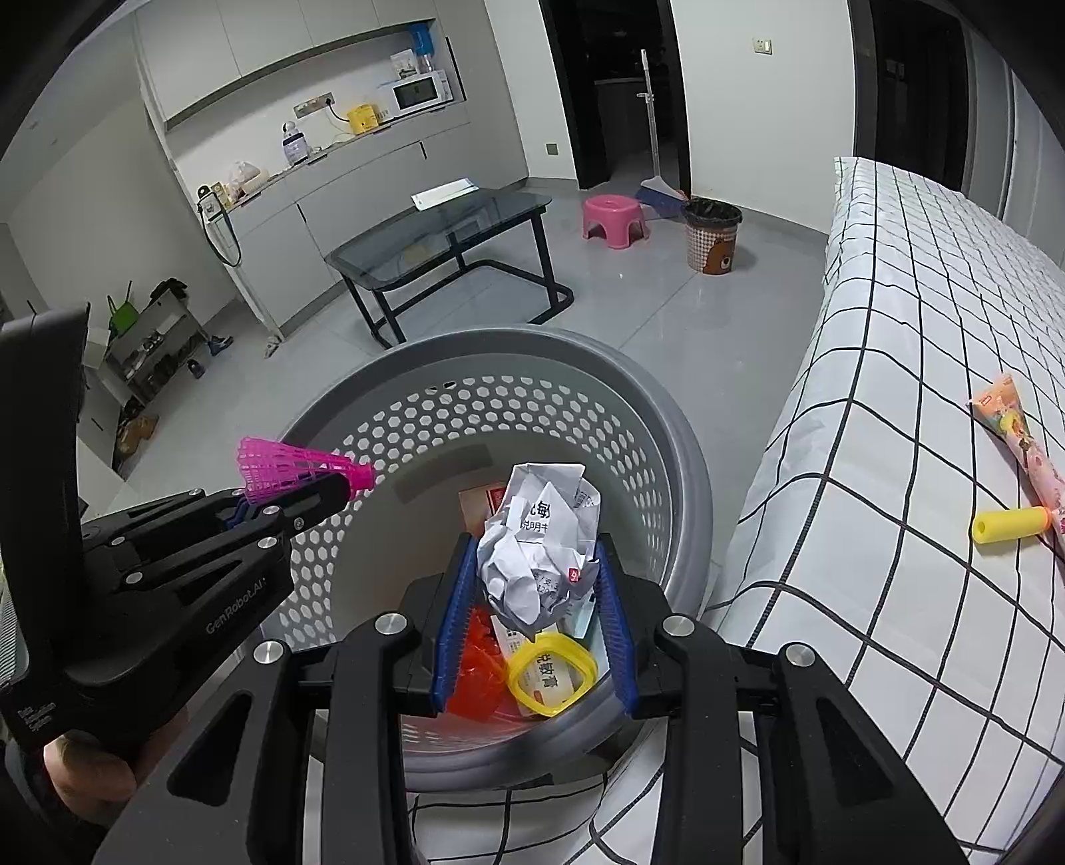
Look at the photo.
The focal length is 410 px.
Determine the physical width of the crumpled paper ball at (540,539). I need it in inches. 1.3
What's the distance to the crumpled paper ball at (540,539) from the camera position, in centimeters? 10.6
